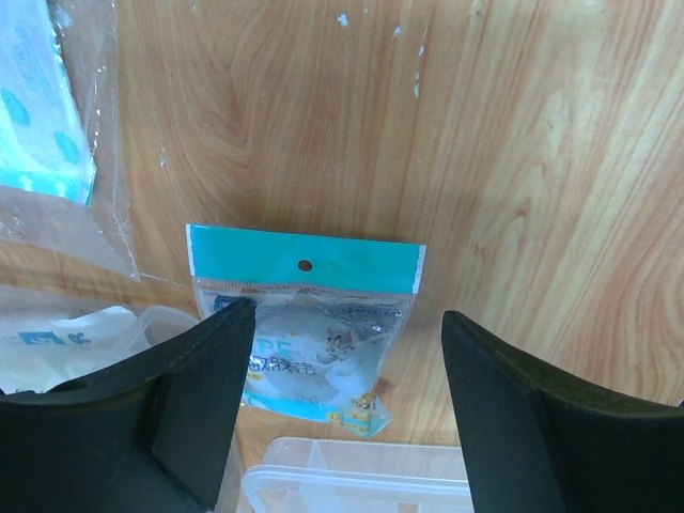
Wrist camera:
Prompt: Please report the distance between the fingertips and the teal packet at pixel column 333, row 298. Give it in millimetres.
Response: roughly 8 millimetres

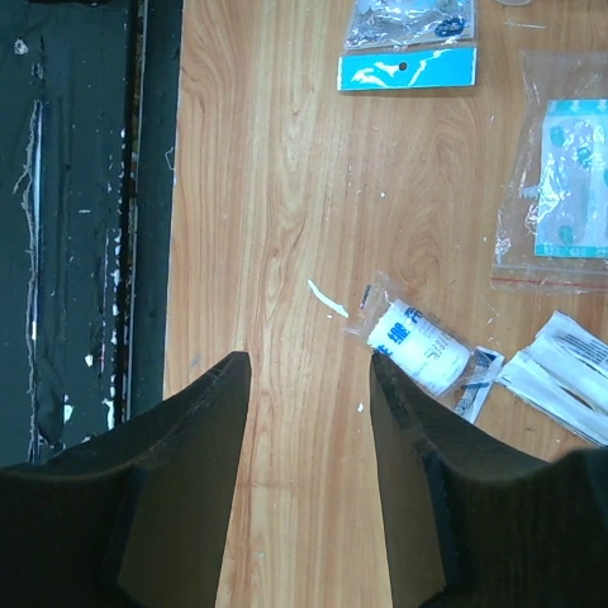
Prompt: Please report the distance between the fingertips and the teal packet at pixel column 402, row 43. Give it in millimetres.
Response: roughly 218 millimetres

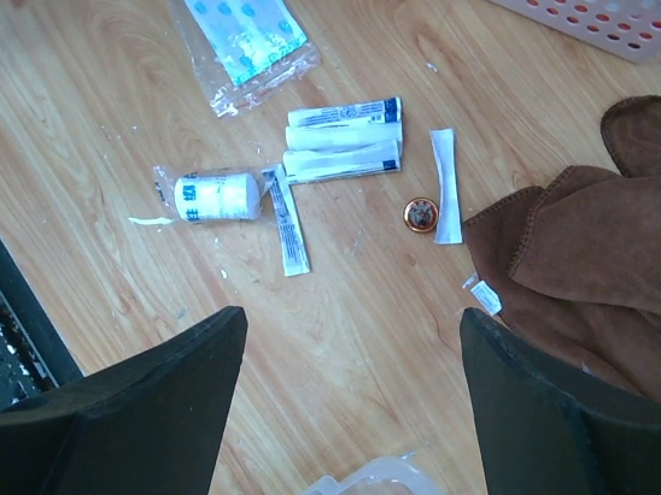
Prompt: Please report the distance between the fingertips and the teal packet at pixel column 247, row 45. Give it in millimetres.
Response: roughly 287 millimetres

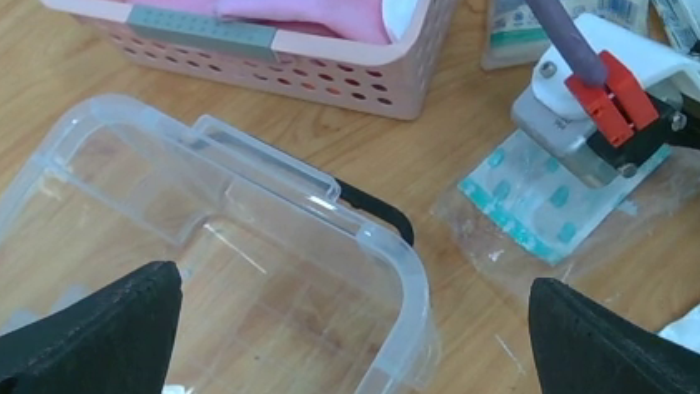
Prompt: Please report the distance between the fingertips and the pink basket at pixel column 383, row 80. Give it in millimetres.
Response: roughly 187 millimetres

